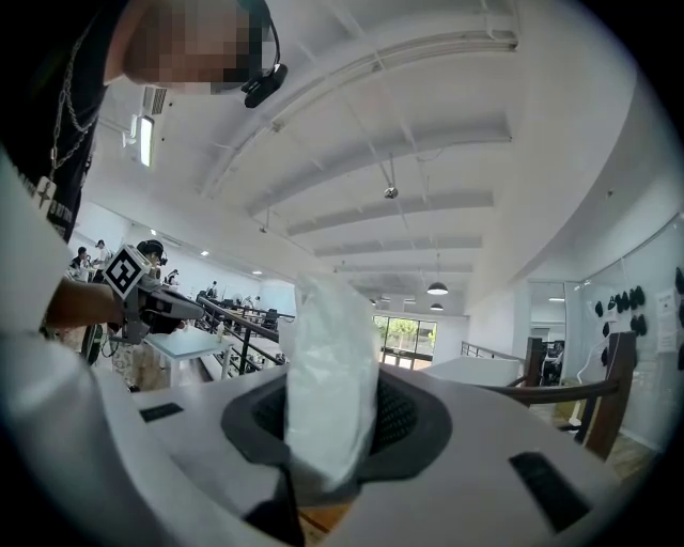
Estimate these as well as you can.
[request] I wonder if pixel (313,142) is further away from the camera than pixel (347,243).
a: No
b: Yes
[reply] a
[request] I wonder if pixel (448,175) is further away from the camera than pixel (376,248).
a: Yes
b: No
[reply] b
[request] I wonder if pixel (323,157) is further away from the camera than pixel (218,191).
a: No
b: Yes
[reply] a
